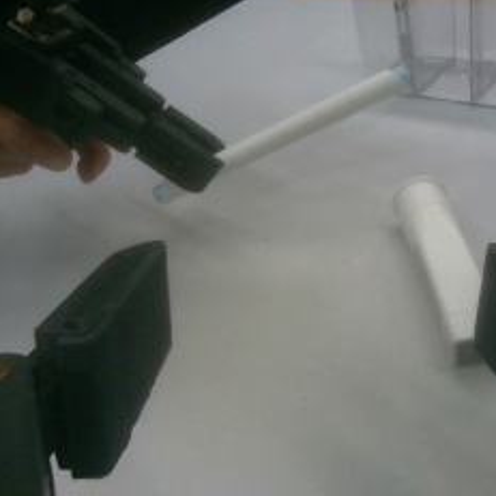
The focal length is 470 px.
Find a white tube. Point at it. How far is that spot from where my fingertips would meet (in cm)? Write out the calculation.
Where the fingertips would meet: at (317, 265), depth ≈ 11.2 cm
White tube: at (434, 237), depth ≈ 19.8 cm
Forward = object depth − fingertip depth = 19.8 − 11.2 = 8.6 cm
Right of the fingertips ≈ 5.6 cm
Down from the fingertips ≈ -0.7 cm
Straight-line distance = √(forward² + right² + down²) = √(8.6² + 5.6² + (-0.7)²) = 10.3 cm
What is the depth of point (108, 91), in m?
0.246
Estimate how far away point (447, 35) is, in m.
0.280
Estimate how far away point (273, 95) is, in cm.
39.2
